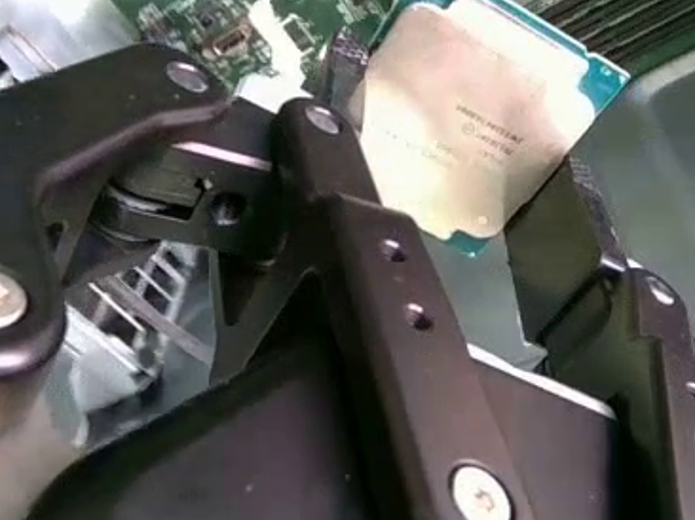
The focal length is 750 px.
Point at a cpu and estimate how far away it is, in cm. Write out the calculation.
Pixel: (490, 116)
Edges: (373, 55), (553, 168)
Apparent size = √((553 - 373)² + (168 - 55)²) = 213 px
Physical size ≈ 4.3 cm
Depth = focal length · physical size / apparent size = 750 · 4.3 / 213 = 15.1 cm
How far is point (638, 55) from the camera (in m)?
0.304
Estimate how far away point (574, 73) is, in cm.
14.2
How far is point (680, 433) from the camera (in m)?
0.086
